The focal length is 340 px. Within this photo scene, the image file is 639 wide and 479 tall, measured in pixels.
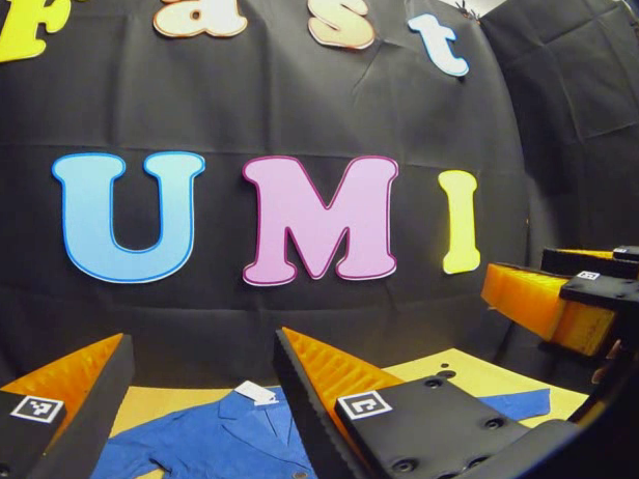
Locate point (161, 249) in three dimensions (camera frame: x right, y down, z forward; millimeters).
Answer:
(-335, 30, 652)

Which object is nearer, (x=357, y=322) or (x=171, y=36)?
(x=171, y=36)

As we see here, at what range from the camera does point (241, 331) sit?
75.5 cm

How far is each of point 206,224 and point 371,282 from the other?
45.8cm

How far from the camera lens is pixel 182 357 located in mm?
709

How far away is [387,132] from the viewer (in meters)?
0.867

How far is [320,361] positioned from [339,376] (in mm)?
16

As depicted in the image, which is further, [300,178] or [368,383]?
[300,178]

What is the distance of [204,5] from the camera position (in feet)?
2.173

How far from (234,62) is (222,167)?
31.1cm

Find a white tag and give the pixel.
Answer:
(255, 392)

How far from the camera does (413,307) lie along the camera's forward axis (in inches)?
37.15

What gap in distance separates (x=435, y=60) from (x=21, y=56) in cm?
132.4

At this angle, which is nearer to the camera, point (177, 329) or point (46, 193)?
point (46, 193)

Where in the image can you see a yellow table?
[468, 373]

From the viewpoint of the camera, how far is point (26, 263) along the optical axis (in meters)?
0.533

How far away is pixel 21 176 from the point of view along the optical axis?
0.502 meters

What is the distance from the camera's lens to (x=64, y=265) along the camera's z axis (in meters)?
0.573

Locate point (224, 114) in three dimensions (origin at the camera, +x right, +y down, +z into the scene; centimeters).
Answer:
(-20.6, -32.6, 68.7)

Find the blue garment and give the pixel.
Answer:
[229,467]
